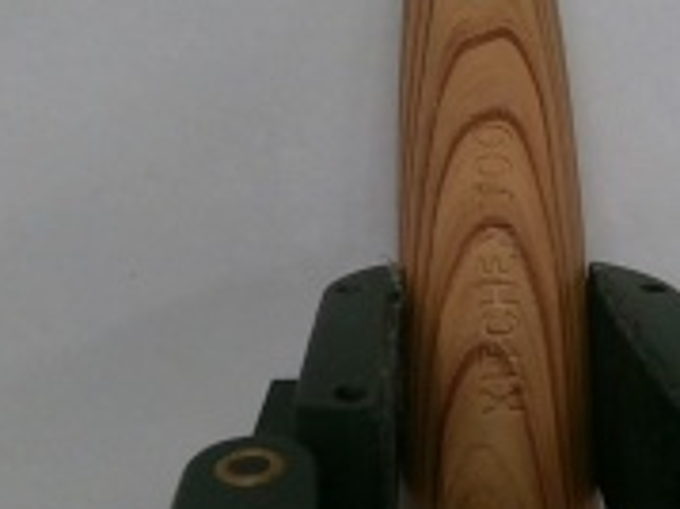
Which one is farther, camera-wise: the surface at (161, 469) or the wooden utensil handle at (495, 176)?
The surface at (161, 469)
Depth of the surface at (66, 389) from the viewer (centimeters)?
Around 11.6 cm
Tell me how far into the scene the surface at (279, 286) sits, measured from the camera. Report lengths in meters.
Around 0.117 m
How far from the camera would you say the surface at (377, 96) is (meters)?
Around 0.123 m
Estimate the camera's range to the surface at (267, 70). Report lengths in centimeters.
Around 12.5 cm
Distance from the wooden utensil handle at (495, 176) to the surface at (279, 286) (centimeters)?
Around 3.9 cm
